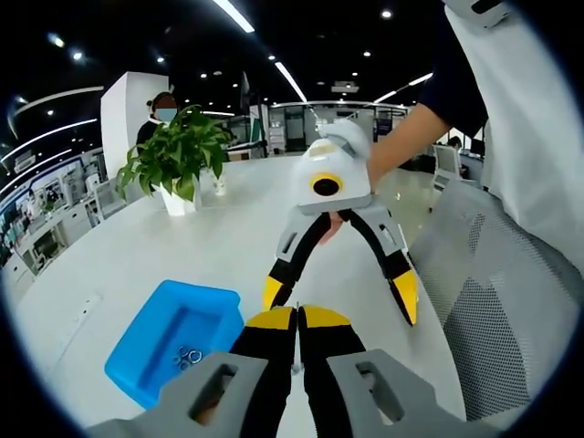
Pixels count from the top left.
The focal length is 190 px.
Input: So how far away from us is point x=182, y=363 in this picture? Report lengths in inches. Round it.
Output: Close to 6 in.
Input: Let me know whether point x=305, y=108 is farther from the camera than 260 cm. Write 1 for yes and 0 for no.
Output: 1
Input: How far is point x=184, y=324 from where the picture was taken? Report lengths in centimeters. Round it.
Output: Estimated at 20 cm.
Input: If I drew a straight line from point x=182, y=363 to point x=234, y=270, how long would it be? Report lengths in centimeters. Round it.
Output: Straight line: 19 cm.
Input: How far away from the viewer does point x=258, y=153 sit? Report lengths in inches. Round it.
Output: Its depth is about 81 in.
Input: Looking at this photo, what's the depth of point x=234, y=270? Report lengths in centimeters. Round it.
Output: Estimated at 31 cm.
